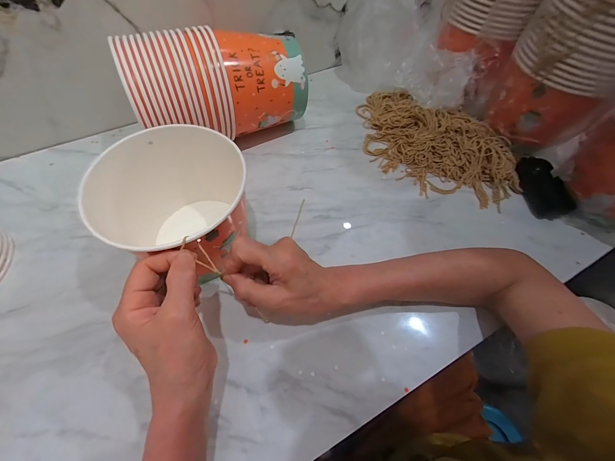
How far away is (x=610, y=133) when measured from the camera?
0.366 meters

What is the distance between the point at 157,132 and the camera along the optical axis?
0.323 m

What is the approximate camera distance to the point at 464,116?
1.585 feet

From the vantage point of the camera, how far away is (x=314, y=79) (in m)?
0.594

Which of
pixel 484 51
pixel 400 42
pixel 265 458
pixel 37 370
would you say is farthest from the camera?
pixel 400 42

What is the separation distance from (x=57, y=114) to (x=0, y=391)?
406 mm

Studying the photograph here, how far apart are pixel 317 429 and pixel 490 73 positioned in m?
0.599

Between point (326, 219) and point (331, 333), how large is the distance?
0.548 feet

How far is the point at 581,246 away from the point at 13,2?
33.36 inches

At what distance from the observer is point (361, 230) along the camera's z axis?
41.1 cm

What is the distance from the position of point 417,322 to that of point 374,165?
0.269 m

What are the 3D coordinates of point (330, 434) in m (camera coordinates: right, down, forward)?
(0.024, 0.216, 0.286)

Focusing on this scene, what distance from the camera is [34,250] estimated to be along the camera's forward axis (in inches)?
15.04

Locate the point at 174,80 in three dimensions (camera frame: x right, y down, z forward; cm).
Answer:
(-17.4, -19.7, 35.4)

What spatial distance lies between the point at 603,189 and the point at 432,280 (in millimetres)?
319

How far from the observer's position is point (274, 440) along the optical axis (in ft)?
0.930

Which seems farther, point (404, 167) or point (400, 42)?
point (400, 42)

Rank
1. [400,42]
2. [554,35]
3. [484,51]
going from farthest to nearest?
[400,42] → [484,51] → [554,35]

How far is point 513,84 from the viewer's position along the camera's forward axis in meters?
0.421

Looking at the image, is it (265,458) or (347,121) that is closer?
(265,458)

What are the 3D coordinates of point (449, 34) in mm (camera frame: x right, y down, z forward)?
(255, -353, 484)

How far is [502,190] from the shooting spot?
45.5 centimetres
